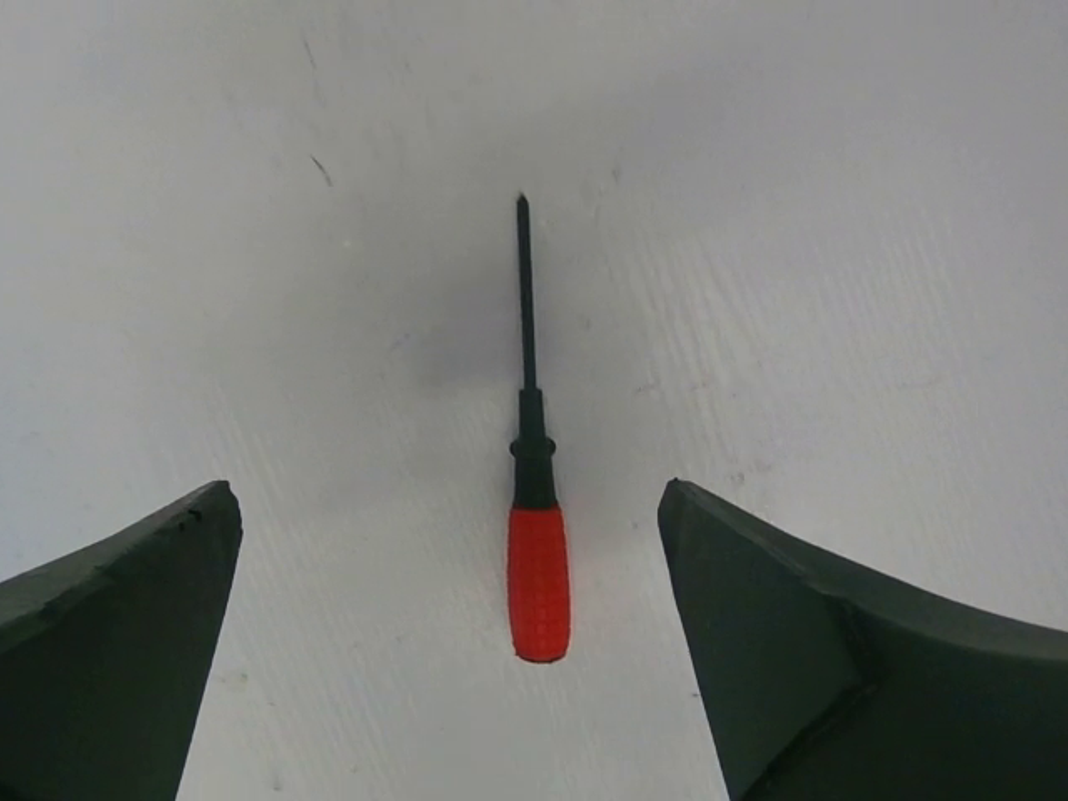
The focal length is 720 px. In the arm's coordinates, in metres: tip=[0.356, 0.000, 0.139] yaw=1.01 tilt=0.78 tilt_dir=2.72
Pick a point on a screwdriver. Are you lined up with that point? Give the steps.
Screwdriver: pixel (538, 574)
Going straight down, the gripper lands at: (501, 418)
Error right in the image ~ 0.015 m
Error up in the image ~ -0.053 m
Image right, in the arm's axes = (cos(yaw), sin(yaw)) = (cos(1.01), sin(1.01)) = (0.532, 0.847)
Image up, in the arm's axes = (-sin(yaw), cos(yaw)) = (-0.847, 0.532)
Move = error right * image right + error up * image up = 0.015 * (0.532, 0.847) + (-0.053) * (-0.847, 0.532) = (0.053, -0.015) m
Goal = tip + move = (0.356, 0.000) + (0.053, -0.015) = (0.409, -0.015) m
Distance to move = sqrt(0.053**2 + (-0.015)**2) = 0.055 m
Lined up (within 0.02 m)? 0.055 >= 0.02, so no
